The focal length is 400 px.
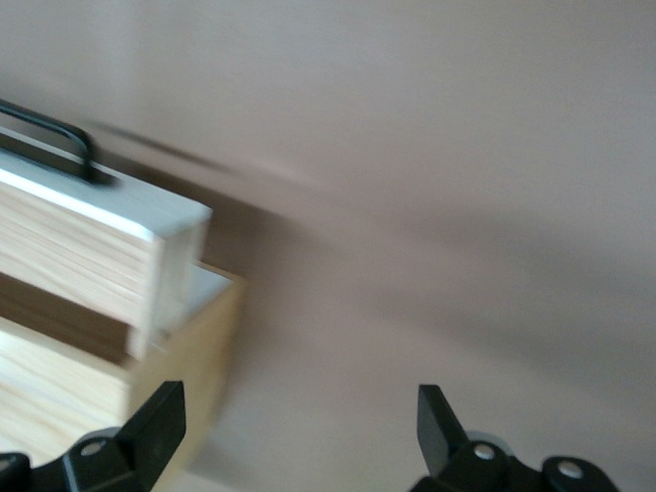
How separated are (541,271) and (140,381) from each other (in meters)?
0.369

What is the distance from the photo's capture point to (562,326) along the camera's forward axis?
0.395 m

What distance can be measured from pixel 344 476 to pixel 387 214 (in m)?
0.365

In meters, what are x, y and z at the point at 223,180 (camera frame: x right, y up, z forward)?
(-0.116, 0.073, 0.432)

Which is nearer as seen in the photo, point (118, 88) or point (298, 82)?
point (298, 82)

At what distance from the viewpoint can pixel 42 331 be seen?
1.013 feet

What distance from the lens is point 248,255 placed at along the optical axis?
0.455 m

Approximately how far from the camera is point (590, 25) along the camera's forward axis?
313 mm

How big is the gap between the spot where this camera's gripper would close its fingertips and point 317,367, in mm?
330

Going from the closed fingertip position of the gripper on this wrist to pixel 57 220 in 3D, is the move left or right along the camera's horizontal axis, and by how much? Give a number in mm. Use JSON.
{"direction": "left", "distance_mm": 191}

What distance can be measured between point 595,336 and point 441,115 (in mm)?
266

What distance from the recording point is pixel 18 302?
1.048ft

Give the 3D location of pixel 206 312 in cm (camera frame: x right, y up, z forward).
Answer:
(-12.1, -6.3, 38.8)

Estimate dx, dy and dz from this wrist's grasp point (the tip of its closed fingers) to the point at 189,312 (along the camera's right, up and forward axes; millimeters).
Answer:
(-125, -2, 216)

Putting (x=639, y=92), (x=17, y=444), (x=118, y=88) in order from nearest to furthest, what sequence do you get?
1. (x=639, y=92)
2. (x=17, y=444)
3. (x=118, y=88)

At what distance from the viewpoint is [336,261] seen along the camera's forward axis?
431 mm

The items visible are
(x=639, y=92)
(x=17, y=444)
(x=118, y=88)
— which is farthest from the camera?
(x=118, y=88)

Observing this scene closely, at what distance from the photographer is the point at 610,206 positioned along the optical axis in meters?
0.351

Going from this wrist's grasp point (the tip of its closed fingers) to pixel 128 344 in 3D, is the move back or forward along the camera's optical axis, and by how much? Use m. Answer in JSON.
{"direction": "forward", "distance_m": 0.150}

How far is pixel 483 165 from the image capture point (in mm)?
365

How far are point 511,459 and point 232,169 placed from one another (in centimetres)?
38.4

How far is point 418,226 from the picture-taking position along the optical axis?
39.7 centimetres

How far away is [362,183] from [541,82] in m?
0.178

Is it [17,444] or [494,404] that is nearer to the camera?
[17,444]

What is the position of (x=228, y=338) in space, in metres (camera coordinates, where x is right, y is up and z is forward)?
(-0.119, -0.106, 0.459)

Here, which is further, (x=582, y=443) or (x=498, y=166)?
(x=582, y=443)

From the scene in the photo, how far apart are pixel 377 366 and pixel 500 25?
14.21 inches
